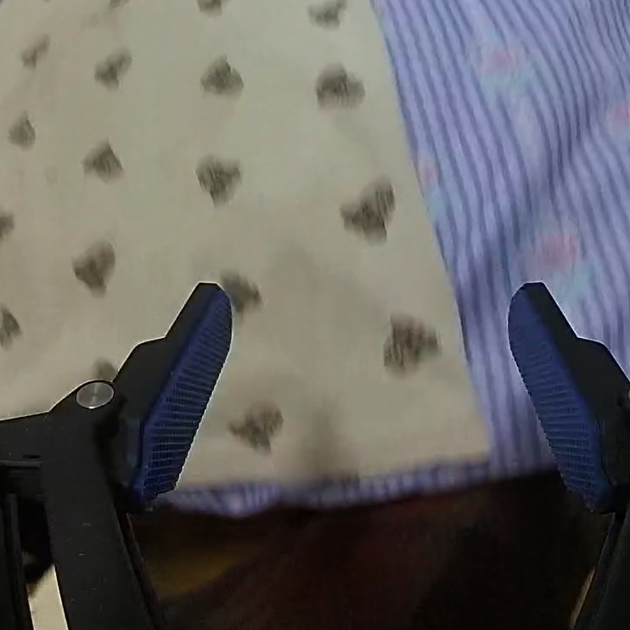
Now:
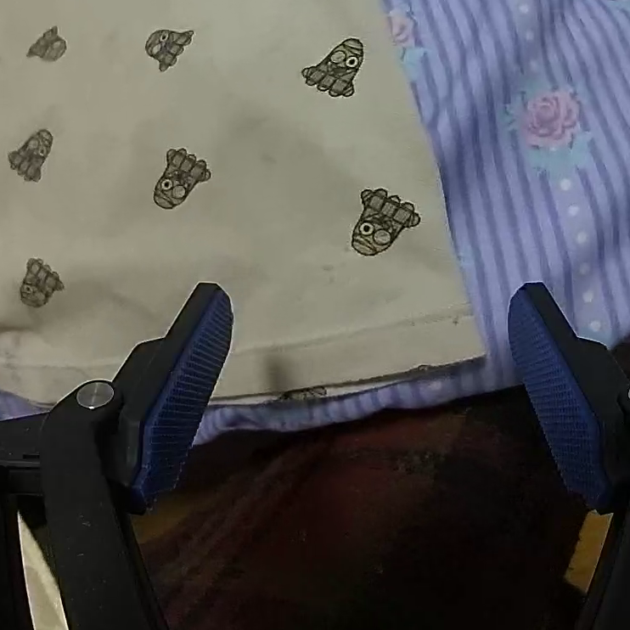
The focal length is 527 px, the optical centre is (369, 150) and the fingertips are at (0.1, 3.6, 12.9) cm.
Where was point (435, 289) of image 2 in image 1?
[451, 400]
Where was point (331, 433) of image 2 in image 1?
[362, 510]
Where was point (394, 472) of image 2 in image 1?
[416, 541]
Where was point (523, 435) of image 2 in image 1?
[533, 516]
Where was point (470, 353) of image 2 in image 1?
[480, 452]
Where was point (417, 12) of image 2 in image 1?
[440, 153]
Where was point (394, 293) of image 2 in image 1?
[417, 401]
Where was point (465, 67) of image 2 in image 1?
[482, 208]
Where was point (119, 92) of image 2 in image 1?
[173, 216]
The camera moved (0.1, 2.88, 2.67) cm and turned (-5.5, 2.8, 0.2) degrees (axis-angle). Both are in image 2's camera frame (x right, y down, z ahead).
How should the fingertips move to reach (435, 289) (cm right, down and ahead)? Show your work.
Same point in image 1: (451, 400)
Lens distortion: too large to triangulate
Depth ≈ 14.2 cm
Right of the camera ≈ 1.8 cm
Down from the camera ≈ 3.9 cm
Offset = (right, down, depth) - fingertips = (1.8, 3.9, 14.2) - (0.1, 3.6, 12.9) = (1.7, 0.3, 1.3) cm
Between the fingers? maybe
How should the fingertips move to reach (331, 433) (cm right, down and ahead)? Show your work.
Same point in image 1: (362, 510)
Lens distortion: too large to triangulate
Depth ≈ 16.4 cm
Right of the camera ≈ -1.3 cm
Down from the camera ≈ 9.8 cm
Offset = (right, down, depth) - fingertips = (-1.3, 9.8, 16.4) - (0.1, 3.6, 12.9) = (-1.4, 6.2, 3.5) cm
Between the fingers? no
